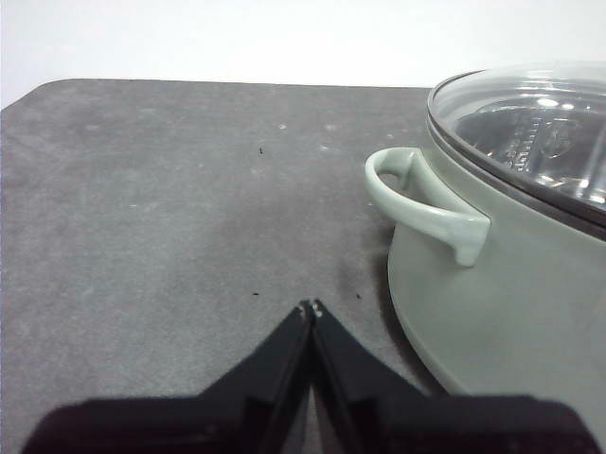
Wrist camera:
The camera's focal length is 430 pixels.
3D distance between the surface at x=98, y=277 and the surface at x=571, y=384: 292mm
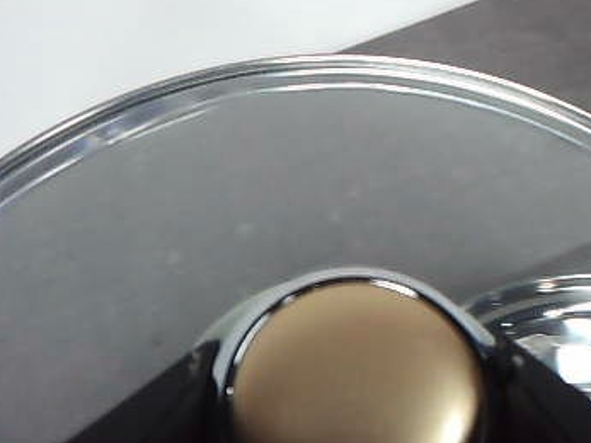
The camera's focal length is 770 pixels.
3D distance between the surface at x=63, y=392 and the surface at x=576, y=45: 705mm
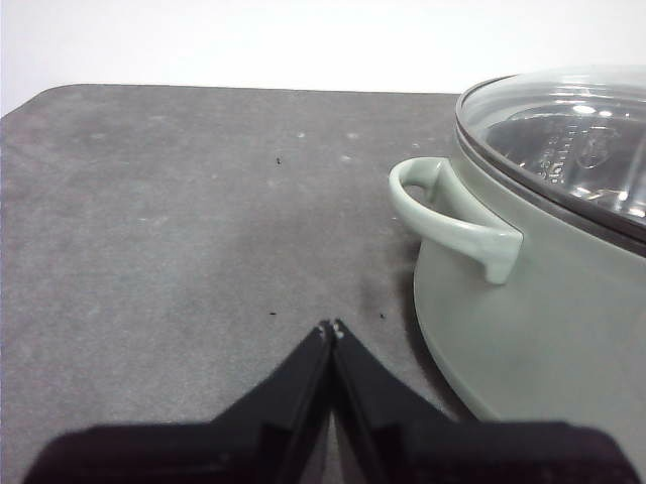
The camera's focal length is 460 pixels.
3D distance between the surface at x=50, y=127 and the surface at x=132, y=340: 394mm
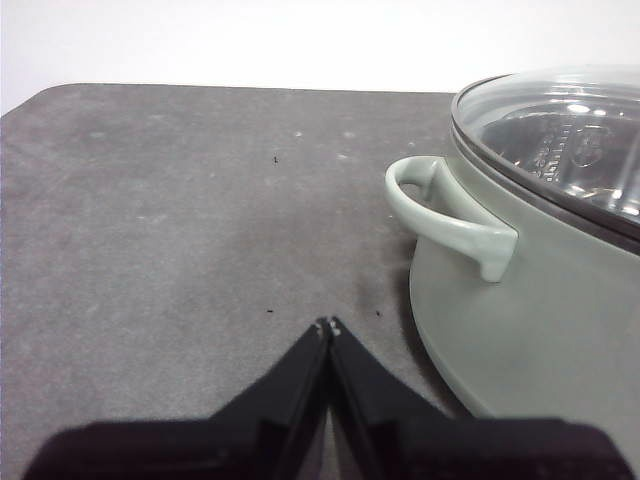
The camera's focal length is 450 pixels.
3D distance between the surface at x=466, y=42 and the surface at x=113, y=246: 607mm
